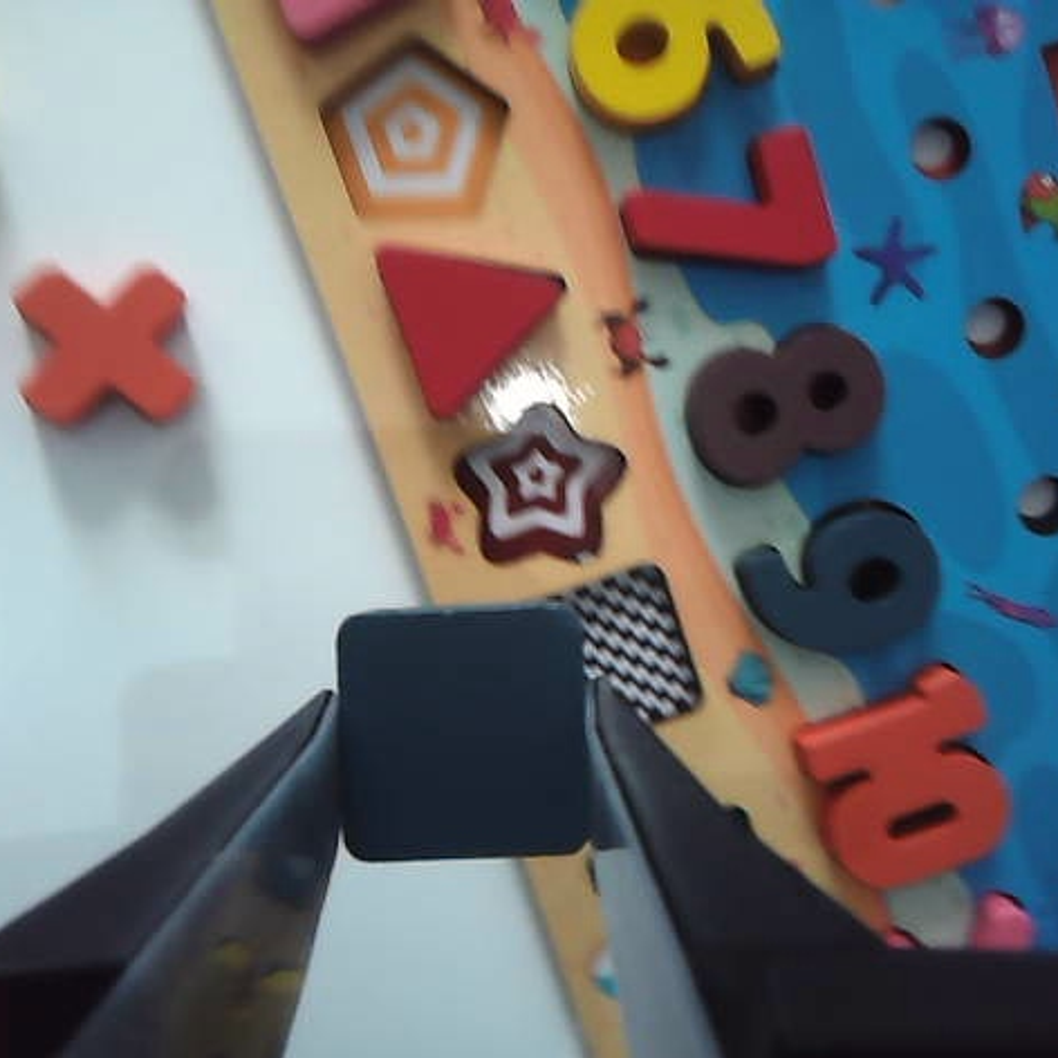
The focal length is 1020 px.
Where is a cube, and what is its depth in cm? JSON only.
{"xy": [462, 731], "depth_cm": 12.6}
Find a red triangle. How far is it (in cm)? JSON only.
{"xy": [460, 321], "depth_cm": 19.1}
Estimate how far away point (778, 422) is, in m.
0.20
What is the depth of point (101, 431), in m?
0.19
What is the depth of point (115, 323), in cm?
18.1
